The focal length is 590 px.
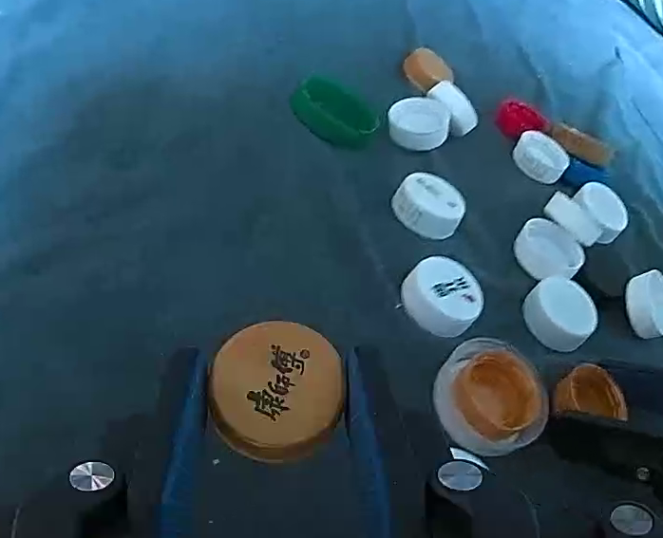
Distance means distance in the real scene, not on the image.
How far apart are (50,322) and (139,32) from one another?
6.80 inches

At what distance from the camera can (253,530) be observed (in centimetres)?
15.0

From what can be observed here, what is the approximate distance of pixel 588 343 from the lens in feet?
0.757

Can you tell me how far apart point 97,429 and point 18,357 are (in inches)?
1.33

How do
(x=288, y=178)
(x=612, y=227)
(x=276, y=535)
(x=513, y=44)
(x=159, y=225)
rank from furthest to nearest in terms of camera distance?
(x=513, y=44)
(x=612, y=227)
(x=288, y=178)
(x=159, y=225)
(x=276, y=535)

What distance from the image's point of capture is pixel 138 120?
0.233m

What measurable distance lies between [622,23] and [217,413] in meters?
0.614

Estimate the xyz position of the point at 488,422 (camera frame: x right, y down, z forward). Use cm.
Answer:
(5.1, 5.0, 18.1)

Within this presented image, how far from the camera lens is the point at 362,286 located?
214 mm

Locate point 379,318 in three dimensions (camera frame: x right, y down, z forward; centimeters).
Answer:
(1.7, 1.8, 20.7)

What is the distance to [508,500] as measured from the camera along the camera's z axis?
76 mm

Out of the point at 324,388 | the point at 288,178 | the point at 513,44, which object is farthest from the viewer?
the point at 513,44

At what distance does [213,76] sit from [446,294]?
0.500ft

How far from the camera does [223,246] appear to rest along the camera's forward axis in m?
0.207

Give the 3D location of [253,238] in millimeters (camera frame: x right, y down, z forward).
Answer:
(-29, -11, 213)

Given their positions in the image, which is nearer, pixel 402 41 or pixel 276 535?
pixel 276 535

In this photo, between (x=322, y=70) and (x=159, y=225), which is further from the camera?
(x=322, y=70)

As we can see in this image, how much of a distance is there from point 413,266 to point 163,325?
0.099 meters

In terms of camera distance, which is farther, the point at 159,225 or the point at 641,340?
the point at 641,340

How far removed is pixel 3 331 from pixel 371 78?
0.743 feet

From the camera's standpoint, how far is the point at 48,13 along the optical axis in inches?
10.26

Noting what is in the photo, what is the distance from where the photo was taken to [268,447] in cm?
10.9

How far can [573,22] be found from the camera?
476mm
